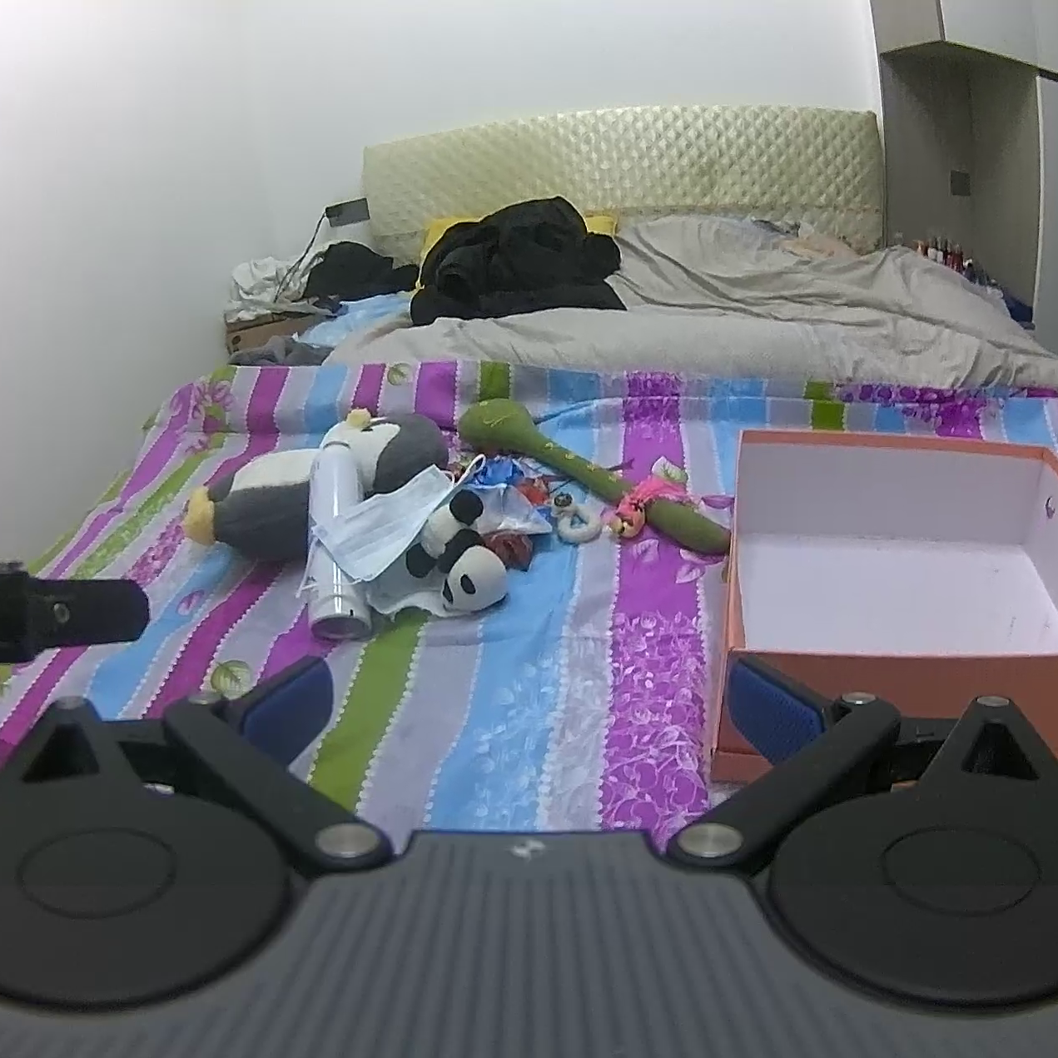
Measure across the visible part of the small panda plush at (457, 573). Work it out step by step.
True size ~ 10.2 cm
Opposite edges: (436, 510), (471, 612)
Size in the image = sqrt((471 - 436)**2 + (612 - 510)**2) = 108 px
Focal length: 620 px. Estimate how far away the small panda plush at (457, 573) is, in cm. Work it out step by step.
Depth = focal length * true size / size in the image = 620 * 10.2 / 108 = 58.6 cm
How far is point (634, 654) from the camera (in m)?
0.494
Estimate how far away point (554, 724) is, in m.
0.435
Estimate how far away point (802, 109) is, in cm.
158.1
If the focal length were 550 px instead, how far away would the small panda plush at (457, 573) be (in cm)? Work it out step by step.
Depth = focal length * true size / size in the image = 550 * 10.2 / 108 = 51.9 cm
